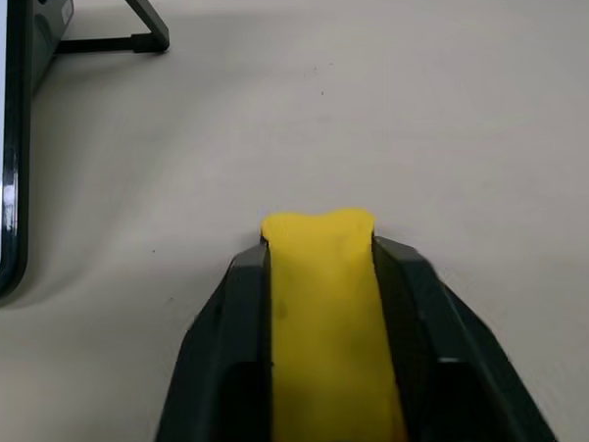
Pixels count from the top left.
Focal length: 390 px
the point at column 84, row 253 depth value (centimeters) = 11.3
the point at column 255, row 304 depth value (centimeters) = 6.7
the yellow eraser @ column 324, row 310 depth value (centimeters) = 8.9
the point at column 394, row 177 depth value (centimeters) = 13.9
the point at column 80, row 246 depth value (centimeters) = 11.5
the point at column 497, row 305 depth value (centimeters) = 10.8
true distance the point at column 394, row 177 to the yellow eraser @ column 324, row 310 (centimeters) = 6.8
